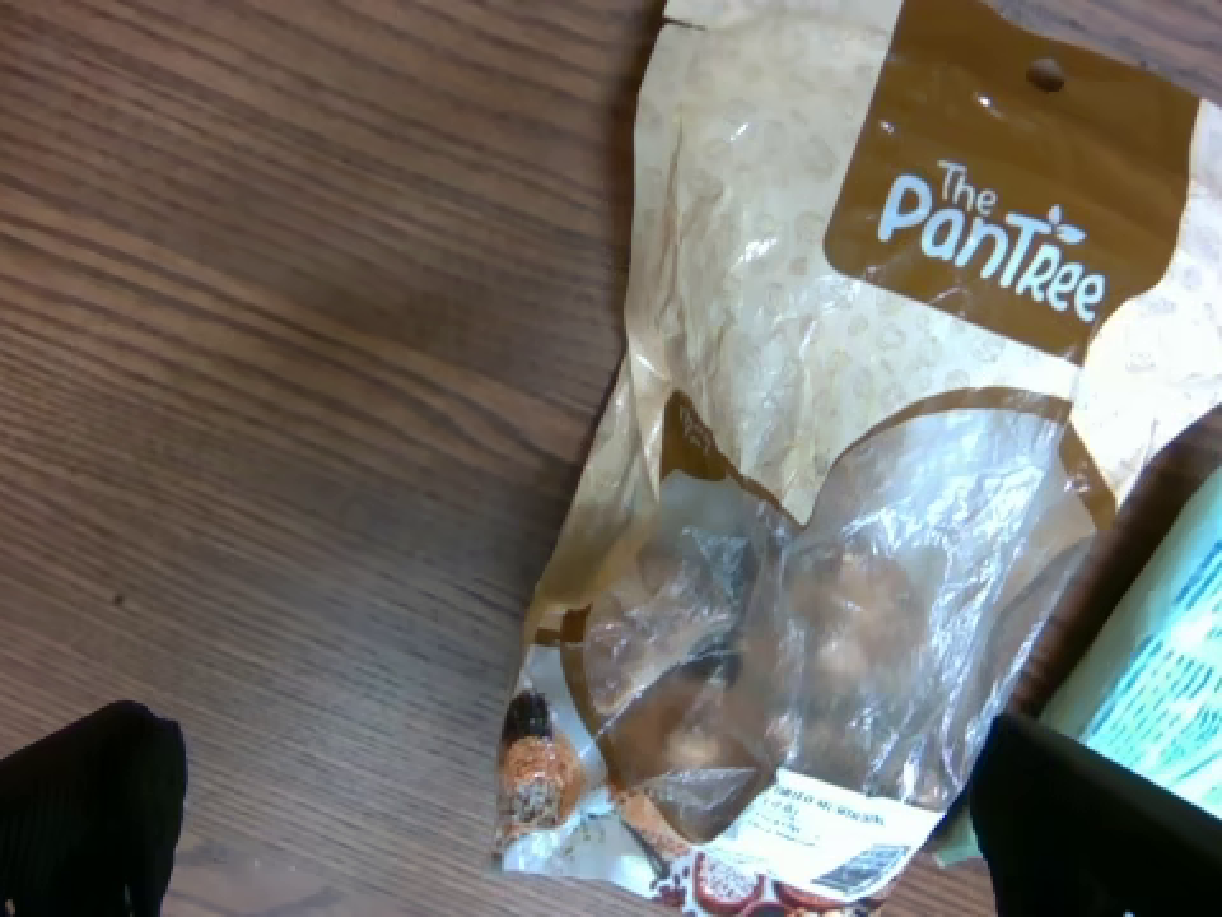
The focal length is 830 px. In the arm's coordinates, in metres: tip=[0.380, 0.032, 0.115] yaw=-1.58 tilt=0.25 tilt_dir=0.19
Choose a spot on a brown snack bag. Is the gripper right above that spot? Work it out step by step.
Brown snack bag: pixel (976, 245)
Going straight down, the gripper lands at: (582, 502)
Error right in the image: about 0.075 m
Error up in the image: about 0.062 m
Image right, in the arm's axes = (cos(yaw), sin(yaw)) = (cos(-1.58), sin(-1.58)) = (-0.009, -1.000)
Image up, in the arm's axes = (-sin(yaw), cos(yaw)) = (1.000, -0.009)
Move = error right * image right + error up * image up = 0.075 * (-0.009, -1.000) + 0.062 * (1.000, -0.009) = (0.061, -0.076) m
Target = tip + move = (0.380, 0.032) + (0.061, -0.076) = (0.441, -0.044) m
Distance to move = sqrt(0.061^2 + (-0.076)^2) = 0.097 m
Lined up (within 0.02 m)? 0.097 >= 0.02, so no
